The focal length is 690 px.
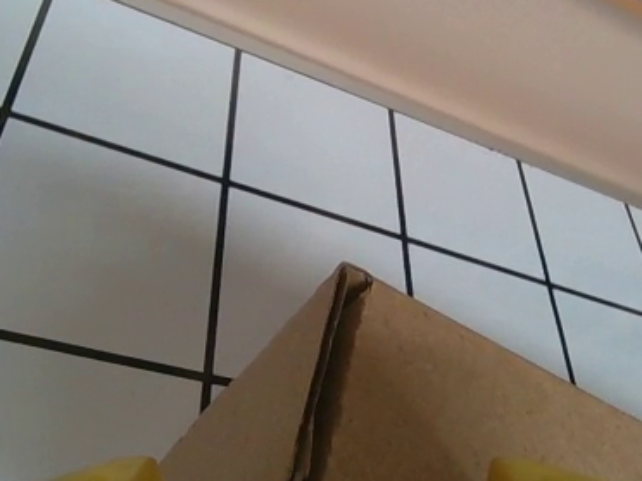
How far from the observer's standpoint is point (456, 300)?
13.86 inches

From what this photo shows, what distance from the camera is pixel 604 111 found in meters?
0.470

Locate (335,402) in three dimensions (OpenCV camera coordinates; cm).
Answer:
(0.2, 2.4, 10.3)

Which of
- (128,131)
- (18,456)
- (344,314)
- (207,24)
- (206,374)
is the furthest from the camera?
(207,24)

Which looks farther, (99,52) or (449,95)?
(449,95)

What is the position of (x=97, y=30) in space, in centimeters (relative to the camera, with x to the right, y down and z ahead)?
(-11.1, -10.4, 33.7)

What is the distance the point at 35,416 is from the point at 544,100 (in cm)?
37.3

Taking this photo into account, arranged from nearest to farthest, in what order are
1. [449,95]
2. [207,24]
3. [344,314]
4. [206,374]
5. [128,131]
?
1. [344,314]
2. [206,374]
3. [128,131]
4. [207,24]
5. [449,95]

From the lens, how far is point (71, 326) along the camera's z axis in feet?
0.812

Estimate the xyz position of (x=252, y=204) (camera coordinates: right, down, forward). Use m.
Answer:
(-0.032, -0.017, 0.322)

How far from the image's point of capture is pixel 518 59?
1.425 ft

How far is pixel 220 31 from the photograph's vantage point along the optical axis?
0.380 m

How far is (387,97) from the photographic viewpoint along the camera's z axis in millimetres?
424

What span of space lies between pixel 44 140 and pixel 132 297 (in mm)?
80

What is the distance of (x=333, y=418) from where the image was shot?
101 millimetres

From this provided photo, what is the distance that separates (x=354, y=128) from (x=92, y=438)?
0.228m

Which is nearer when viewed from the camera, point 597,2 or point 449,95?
point 597,2

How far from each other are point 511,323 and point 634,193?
8.42 inches

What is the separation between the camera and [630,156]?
50.2 cm

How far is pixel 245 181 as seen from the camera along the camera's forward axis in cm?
32.7

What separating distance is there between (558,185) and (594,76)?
74mm

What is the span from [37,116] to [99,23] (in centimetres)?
7.4

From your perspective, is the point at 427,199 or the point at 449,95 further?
the point at 449,95
